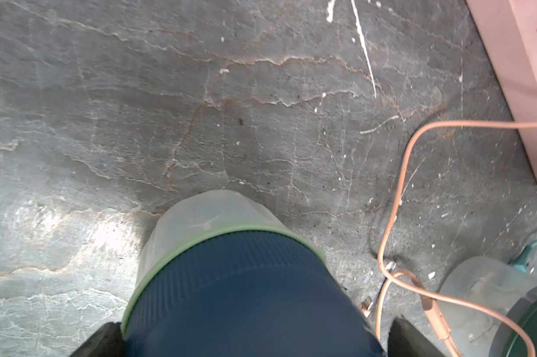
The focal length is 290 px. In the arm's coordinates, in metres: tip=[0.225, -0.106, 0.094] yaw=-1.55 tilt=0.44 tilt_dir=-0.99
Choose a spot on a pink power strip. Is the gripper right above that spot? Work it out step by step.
Pink power strip: pixel (535, 62)
Spot straight below the gripper: (255, 341)
Error right in the image ≈ 0.223 m
Error up in the image ≈ 0.093 m
Image right, in the arm's axes = (cos(yaw), sin(yaw)) = (cos(-1.55), sin(-1.55)) = (0.021, -1.000)
Image up, in the arm's axes = (-sin(yaw), cos(yaw)) = (1.000, 0.021)
Move = error right × image right + error up × image up = 0.223 × (0.021, -1.000) + 0.093 × (1.000, 0.021) = (0.098, -0.221) m
New position = tip + move = (0.225, -0.106) + (0.098, -0.221) = (0.323, -0.327) m
Length of the move = √(0.098² + (-0.221)²) = 0.242 m
Lined up (within 0.02 m)? 0.242 ≥ 0.02, so no
